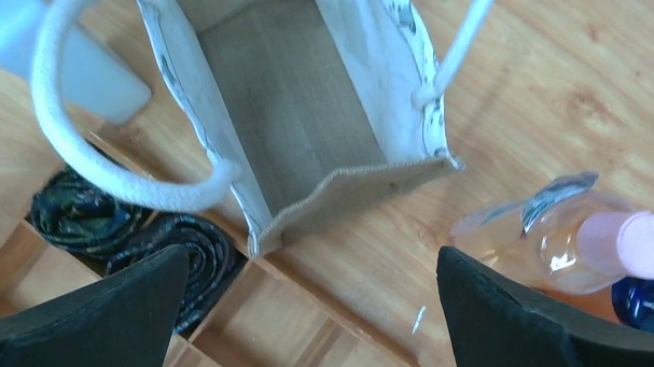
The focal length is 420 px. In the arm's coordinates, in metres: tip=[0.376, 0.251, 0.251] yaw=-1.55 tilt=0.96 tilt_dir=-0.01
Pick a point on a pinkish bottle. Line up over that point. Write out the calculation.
Pinkish bottle: at (569, 242)
Going straight down, the gripper lands at: (311, 246)
Error right in the picture: about 0.131 m
Error up in the picture: about 0.004 m
Picture right, in the arm's axes = (cos(yaw), sin(yaw)) = (cos(-1.55), sin(-1.55)) = (0.021, -1.000)
Picture up, in the arm's axes = (-sin(yaw), cos(yaw)) = (1.000, 0.021)
Move = error right * picture right + error up * picture up = 0.131 * (0.021, -1.000) + 0.004 * (1.000, 0.021) = (0.007, -0.131) m
New position = tip + move = (0.376, 0.251) + (0.007, -0.131) = (0.383, 0.120) m
Distance to move = sqrt(0.007^2 + (-0.131)^2) = 0.131 m
Lined up before moving (within 0.02 m)? 0.131 >= 0.02, so no
